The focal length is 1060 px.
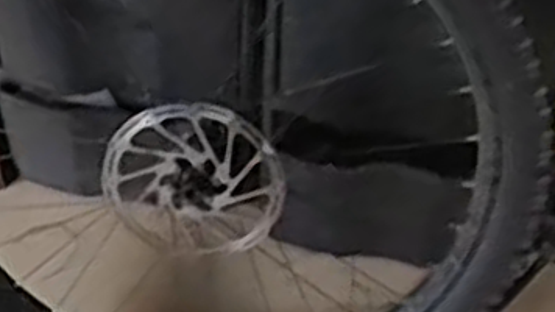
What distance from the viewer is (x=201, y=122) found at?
0.987 meters

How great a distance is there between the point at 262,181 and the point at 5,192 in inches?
19.99

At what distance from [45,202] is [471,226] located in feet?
1.943

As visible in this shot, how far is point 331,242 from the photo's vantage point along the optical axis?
1348 mm

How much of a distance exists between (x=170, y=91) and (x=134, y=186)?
22.5 centimetres

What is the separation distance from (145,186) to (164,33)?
0.206m

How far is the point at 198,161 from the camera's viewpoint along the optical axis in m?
1.005

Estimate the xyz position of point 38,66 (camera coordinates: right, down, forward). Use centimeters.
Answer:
(-28.8, -10.8, 126.6)

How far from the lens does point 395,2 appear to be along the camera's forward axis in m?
0.988

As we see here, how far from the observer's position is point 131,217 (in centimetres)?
104.9

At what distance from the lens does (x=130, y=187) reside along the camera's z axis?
1.030 m

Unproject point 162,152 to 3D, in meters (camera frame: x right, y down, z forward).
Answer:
(-0.109, -0.004, 1.006)

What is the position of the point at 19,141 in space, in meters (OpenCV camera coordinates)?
(-0.332, -0.019, 1.357)

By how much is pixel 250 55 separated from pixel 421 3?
0.272 metres

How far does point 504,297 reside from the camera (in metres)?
1.102

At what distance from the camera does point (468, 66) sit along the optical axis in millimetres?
997

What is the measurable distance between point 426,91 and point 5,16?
1.609 ft

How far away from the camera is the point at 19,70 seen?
1.274 m
